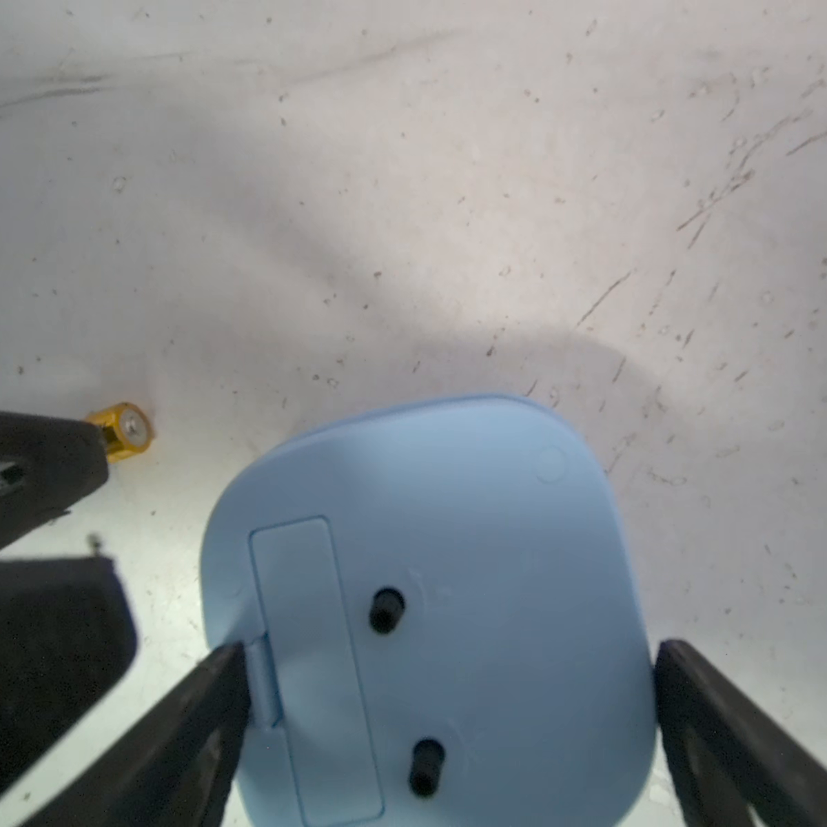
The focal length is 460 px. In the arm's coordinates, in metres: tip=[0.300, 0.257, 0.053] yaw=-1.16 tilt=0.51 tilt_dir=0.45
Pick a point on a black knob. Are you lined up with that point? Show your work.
Black knob: pixel (387, 604)
Where the gripper would land: (448, 667)
Offset right in the picture ≈ -0.013 m
Offset up in the picture ≈ 0.013 m
Picture right, in the arm's axes = (cos(yaw), sin(yaw)) = (cos(-1.16), sin(-1.16)) = (0.399, -0.917)
Picture up, in the arm's axes = (-sin(yaw), cos(yaw)) = (0.917, 0.399)
Move = offset right × picture right + offset up × picture up = -0.013 × (0.399, -0.917) + 0.013 × (0.917, 0.399) = (0.007, 0.017) m
Goal = tip + move = (0.300, 0.257) + (0.007, 0.017) = (0.307, 0.274) m
Length of the move = √(0.007² + 0.017²) = 0.018 m
Lined up (within 0.02 m)? 0.018 < 0.02, so yes
